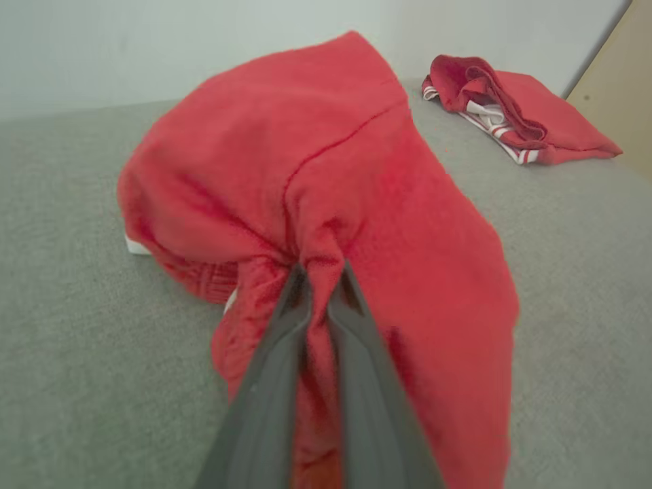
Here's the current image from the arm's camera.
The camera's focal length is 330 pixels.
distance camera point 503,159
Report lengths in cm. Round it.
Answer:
Around 33 cm.
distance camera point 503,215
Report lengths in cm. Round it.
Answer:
Around 26 cm.
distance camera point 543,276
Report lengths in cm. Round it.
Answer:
Around 22 cm.
